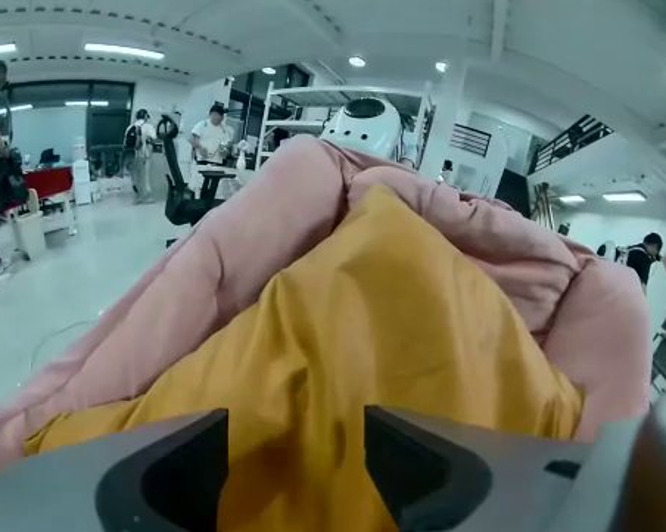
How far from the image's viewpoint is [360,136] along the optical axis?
967 mm

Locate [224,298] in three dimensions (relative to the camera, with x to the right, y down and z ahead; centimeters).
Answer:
(-13.0, 3.7, 24.6)

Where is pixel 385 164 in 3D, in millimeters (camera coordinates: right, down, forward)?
(91, -173, 376)

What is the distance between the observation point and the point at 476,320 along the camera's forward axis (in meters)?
0.17

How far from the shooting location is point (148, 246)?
161.1cm

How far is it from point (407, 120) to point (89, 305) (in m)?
3.10

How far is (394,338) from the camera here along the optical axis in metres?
0.15

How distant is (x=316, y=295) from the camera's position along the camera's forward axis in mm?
168

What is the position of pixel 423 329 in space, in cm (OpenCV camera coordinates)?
(6.4, 4.2, 15.0)

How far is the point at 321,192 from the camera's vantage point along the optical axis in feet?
1.11

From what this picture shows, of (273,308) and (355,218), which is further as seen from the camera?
(355,218)

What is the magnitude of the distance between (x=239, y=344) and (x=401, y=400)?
0.12 m

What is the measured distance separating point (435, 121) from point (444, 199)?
271.6 centimetres

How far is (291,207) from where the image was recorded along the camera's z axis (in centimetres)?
30.8

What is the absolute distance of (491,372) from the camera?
14.2cm

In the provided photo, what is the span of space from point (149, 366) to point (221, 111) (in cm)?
351.2

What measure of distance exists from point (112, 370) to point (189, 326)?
9.5 centimetres

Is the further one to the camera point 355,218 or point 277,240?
point 277,240

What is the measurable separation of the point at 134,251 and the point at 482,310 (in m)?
2.26

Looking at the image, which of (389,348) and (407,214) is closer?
(389,348)

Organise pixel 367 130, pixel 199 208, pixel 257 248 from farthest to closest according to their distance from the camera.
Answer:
pixel 199 208
pixel 367 130
pixel 257 248

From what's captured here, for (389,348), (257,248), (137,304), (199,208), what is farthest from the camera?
(199,208)

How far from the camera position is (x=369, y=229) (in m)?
0.21
